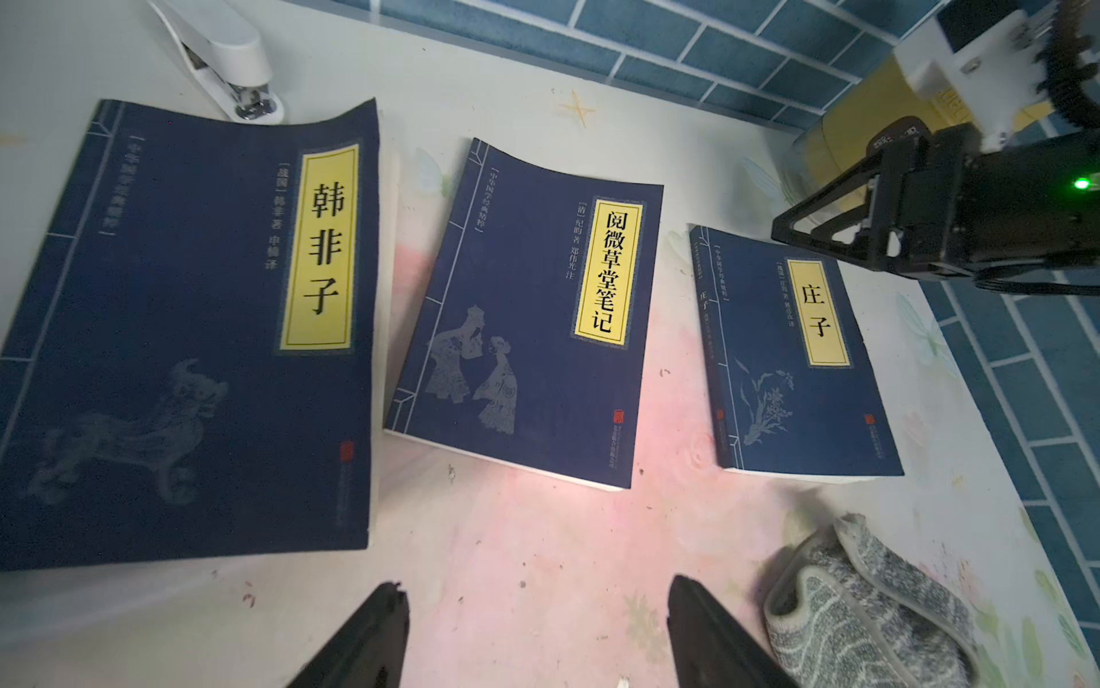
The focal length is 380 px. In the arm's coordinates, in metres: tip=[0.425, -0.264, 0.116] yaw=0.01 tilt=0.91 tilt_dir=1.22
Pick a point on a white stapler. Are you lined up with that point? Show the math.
White stapler: at (227, 60)
Spot straight below the gripper: (451, 557)
Error right in the picture ≈ -0.119 m
Error up in the picture ≈ 0.189 m
Picture right, in the arm's axes = (cos(yaw), sin(yaw)) = (cos(0.01), sin(0.01)) = (1.000, 0.010)
Picture up, in the arm's axes = (-sin(yaw), cos(yaw)) = (-0.010, 1.000)
Move = error right × picture right + error up × picture up = -0.119 × (1.000, 0.010) + 0.189 × (-0.010, 1.000) = (-0.121, 0.188) m
Goal = tip + move = (0.425, -0.264) + (-0.121, 0.188) = (0.304, -0.076) m
Length of the move = √((-0.121)² + 0.188²) = 0.224 m
Lined up (within 0.02 m)? 0.224 ≥ 0.02, so no
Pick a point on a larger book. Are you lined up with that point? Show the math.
Larger book: at (196, 335)
Spot straight below the gripper: (451, 557)
Error right in the picture ≈ -0.111 m
Error up in the picture ≈ 0.081 m
Picture right, in the arm's axes = (cos(yaw), sin(yaw)) = (cos(0.01), sin(0.01)) = (1.000, 0.010)
Picture up, in the arm's axes = (-sin(yaw), cos(yaw)) = (-0.010, 1.000)
Move = error right × picture right + error up × picture up = -0.111 × (1.000, 0.010) + 0.081 × (-0.010, 1.000) = (-0.112, 0.080) m
Goal = tip + move = (0.425, -0.264) + (-0.112, 0.080) = (0.313, -0.184) m
Length of the move = √((-0.112)² + 0.080²) = 0.138 m
Lined up (within 0.02 m)? 0.138 ≥ 0.02, so no
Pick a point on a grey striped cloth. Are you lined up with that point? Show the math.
Grey striped cloth: at (863, 614)
Spot straight below the gripper: (451, 557)
Error right in the picture ≈ 0.253 m
Error up in the picture ≈ -0.037 m
Picture right, in the arm's axes = (cos(yaw), sin(yaw)) = (cos(0.01), sin(0.01)) = (1.000, 0.010)
Picture up, in the arm's axes = (-sin(yaw), cos(yaw)) = (-0.010, 1.000)
Move = error right × picture right + error up × picture up = 0.253 × (1.000, 0.010) + (-0.037) × (-0.010, 1.000) = (0.253, -0.034) m
Goal = tip + move = (0.425, -0.264) + (0.253, -0.034) = (0.678, -0.298) m
Length of the move = √(0.253² + (-0.034)²) = 0.255 m
Lined up (within 0.02 m)? 0.255 ≥ 0.02, so no
